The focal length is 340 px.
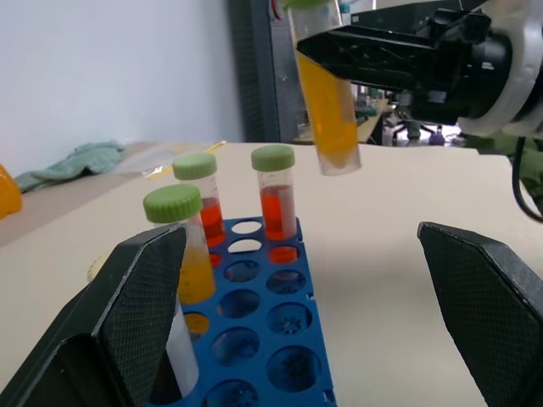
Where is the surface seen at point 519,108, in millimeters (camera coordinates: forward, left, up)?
(176, -131, 50)

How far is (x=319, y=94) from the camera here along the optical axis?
0.199 meters

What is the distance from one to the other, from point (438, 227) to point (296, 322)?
0.140 metres

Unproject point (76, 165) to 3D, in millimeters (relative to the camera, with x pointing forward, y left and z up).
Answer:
(652, 384, 75)

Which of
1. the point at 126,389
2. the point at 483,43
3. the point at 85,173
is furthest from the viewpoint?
the point at 85,173

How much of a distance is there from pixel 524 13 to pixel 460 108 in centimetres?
5.1

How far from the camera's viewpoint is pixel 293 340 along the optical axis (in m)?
0.180

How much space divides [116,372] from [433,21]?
0.668ft

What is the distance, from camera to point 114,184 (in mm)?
611

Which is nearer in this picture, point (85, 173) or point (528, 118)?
point (528, 118)

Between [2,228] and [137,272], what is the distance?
1.809 feet

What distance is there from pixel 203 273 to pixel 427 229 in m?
0.154

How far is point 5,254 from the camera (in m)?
0.408

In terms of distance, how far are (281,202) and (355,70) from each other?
11.9cm

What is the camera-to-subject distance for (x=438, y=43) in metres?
0.170

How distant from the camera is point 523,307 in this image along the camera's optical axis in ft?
0.197

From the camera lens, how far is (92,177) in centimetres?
66.0

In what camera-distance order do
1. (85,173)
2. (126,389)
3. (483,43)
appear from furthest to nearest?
(85,173), (483,43), (126,389)

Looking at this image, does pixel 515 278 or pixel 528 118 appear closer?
pixel 515 278

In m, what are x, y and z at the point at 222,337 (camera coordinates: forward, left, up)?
(0.191, 0.028, -0.077)

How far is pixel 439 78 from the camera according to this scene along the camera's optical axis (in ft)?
0.576

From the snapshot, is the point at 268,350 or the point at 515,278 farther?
the point at 268,350

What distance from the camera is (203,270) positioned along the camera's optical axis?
21.5 centimetres
